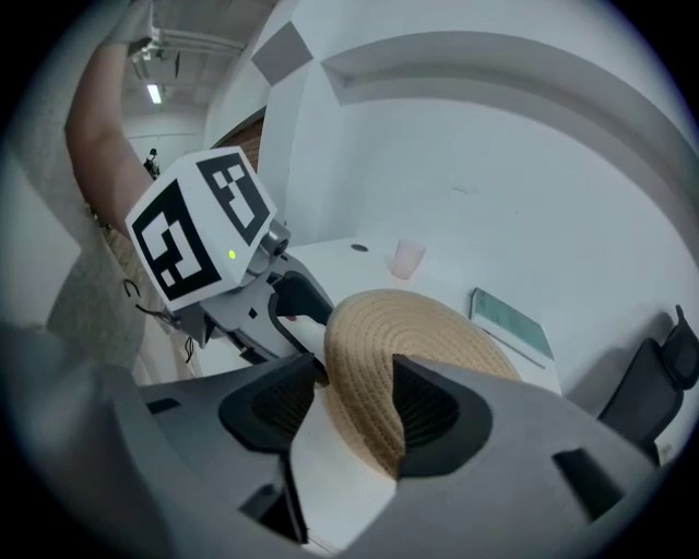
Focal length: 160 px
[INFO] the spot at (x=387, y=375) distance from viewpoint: 10.8 centimeters
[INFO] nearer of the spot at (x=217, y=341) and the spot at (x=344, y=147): the spot at (x=217, y=341)
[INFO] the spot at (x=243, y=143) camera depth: 130.5 centimeters
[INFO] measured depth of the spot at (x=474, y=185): 38.1 centimeters
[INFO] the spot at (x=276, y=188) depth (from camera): 68.5 centimeters
